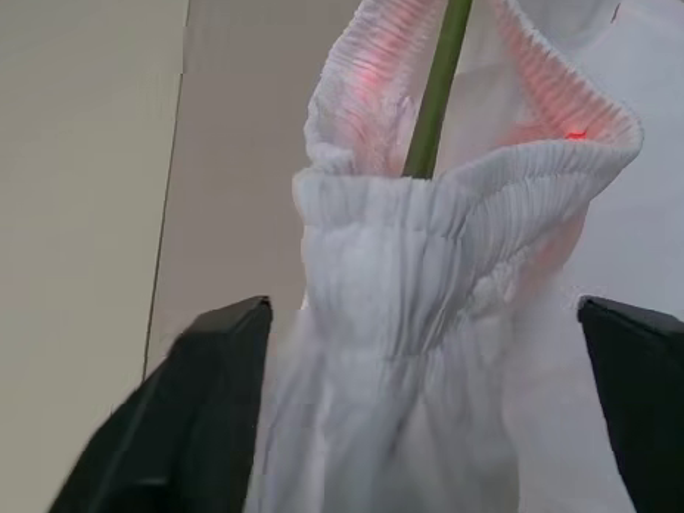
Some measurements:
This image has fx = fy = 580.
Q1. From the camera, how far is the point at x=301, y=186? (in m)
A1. 0.095

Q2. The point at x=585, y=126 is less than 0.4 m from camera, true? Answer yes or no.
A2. yes

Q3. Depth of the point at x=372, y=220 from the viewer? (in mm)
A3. 90

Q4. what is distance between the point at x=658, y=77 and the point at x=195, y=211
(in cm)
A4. 27.2

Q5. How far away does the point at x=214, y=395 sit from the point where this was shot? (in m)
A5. 0.071

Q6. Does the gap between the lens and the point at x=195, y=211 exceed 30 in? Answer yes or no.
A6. no

